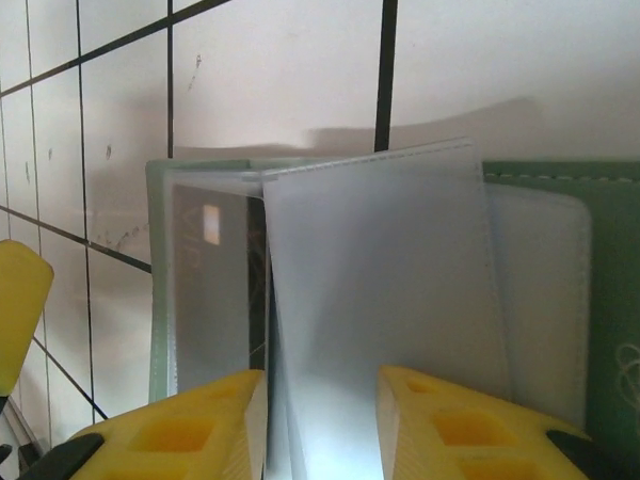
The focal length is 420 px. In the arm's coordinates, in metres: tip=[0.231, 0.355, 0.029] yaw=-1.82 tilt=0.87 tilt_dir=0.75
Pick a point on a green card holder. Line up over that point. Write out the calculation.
Green card holder: at (614, 188)
Spot straight below the gripper: (351, 377)
Offset right in the picture: about 0.051 m
Offset up in the picture: about 0.042 m
Picture right, in the arm's axes = (cos(yaw), sin(yaw)) = (cos(-1.82), sin(-1.82)) = (-0.247, -0.969)
Picture up, in the arm's axes = (-sin(yaw), cos(yaw)) = (0.969, -0.247)
Move = offset right * picture right + offset up * picture up = 0.051 * (-0.247, -0.969) + 0.042 * (0.969, -0.247) = (0.028, -0.060) m
New position = tip + move = (0.231, 0.355) + (0.028, -0.060) = (0.259, 0.295) m
Distance to move = sqrt(0.028^2 + (-0.060)^2) = 0.066 m
Lined up to begin with (within 0.02 m)? 0.066 >= 0.02, so no
